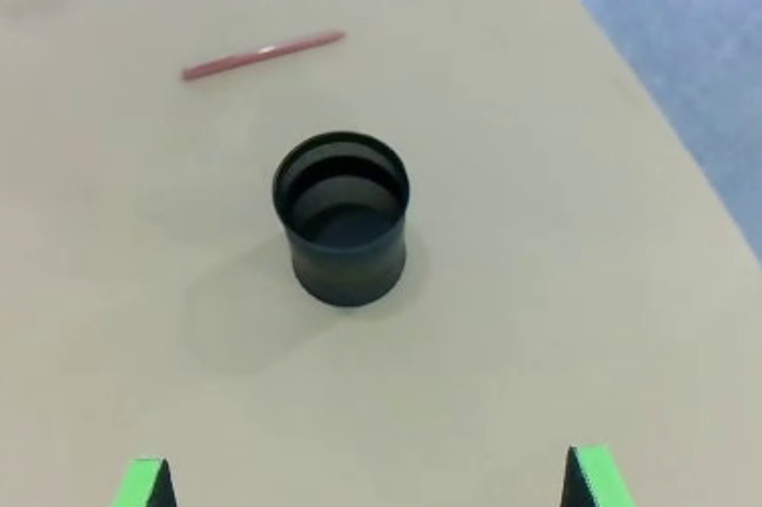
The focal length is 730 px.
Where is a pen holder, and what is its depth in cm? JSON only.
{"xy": [341, 187], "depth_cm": 48.8}
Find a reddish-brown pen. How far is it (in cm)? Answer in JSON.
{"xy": [313, 41], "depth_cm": 60.1}
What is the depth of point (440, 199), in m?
0.539
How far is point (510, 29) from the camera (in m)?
0.601
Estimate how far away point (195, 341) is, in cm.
50.3
